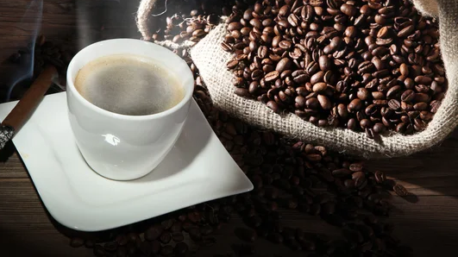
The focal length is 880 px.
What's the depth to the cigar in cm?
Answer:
56.2 cm.
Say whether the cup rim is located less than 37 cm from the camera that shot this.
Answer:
No.
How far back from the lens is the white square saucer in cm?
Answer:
53.5 cm.
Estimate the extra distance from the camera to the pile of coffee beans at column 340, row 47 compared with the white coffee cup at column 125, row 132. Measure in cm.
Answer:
9.2 cm.
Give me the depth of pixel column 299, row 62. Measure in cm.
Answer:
60.2 cm.
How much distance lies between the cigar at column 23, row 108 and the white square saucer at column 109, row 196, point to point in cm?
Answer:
8.2 cm.
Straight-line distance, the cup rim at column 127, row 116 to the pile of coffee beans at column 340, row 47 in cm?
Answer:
17.5 cm.
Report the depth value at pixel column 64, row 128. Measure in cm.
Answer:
56.5 cm.
